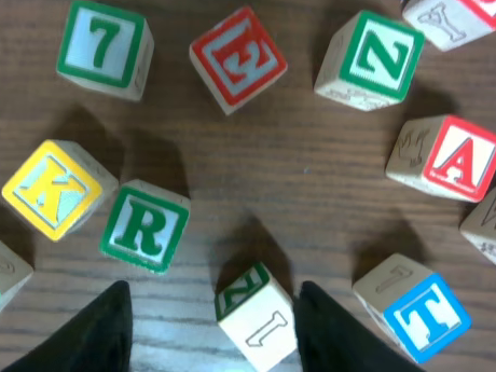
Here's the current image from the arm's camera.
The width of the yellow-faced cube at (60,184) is 32 millimeters.
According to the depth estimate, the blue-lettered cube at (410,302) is 149 millimeters from the camera.
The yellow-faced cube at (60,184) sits 139 millimeters from the camera.
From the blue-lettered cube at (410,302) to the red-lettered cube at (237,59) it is 125 millimeters.
